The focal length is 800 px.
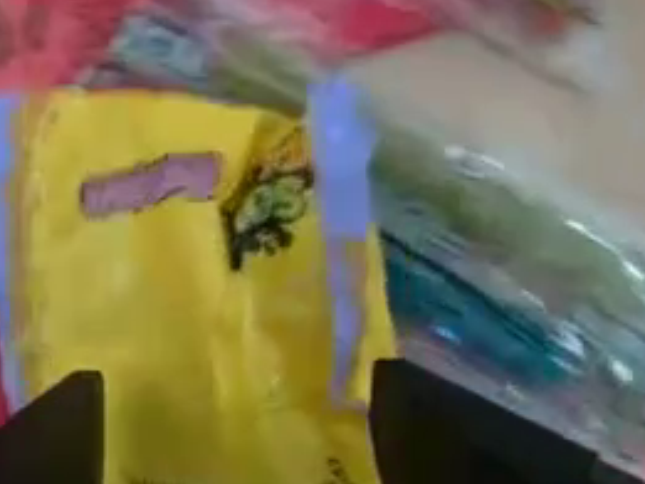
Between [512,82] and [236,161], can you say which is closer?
[236,161]

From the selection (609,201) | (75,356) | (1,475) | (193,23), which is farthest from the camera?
(609,201)

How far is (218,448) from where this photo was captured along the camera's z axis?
0.11 metres

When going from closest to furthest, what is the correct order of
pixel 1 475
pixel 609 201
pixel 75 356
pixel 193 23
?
pixel 1 475 < pixel 75 356 < pixel 193 23 < pixel 609 201

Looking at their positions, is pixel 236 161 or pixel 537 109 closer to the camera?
pixel 236 161

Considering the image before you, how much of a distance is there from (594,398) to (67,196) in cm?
9.3

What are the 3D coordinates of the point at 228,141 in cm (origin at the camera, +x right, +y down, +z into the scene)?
(-1.4, -1.4, 11.3)

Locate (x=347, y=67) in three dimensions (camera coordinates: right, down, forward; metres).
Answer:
(0.003, -0.029, 0.138)

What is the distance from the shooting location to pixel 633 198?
0.16 meters

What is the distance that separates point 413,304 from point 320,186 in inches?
1.16

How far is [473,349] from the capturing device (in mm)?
135

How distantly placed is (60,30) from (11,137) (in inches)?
0.94

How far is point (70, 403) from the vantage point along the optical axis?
0.278 ft

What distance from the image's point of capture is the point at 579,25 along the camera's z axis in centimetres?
16.1

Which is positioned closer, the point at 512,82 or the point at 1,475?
the point at 1,475

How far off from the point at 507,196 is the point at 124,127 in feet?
0.23

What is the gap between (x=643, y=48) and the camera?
0.17 meters

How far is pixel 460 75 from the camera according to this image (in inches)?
5.86

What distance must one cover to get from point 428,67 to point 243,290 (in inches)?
2.29

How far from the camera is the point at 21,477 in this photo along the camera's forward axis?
0.218ft

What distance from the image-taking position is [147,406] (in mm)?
109

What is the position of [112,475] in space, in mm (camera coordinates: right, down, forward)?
(-30, 33, 109)
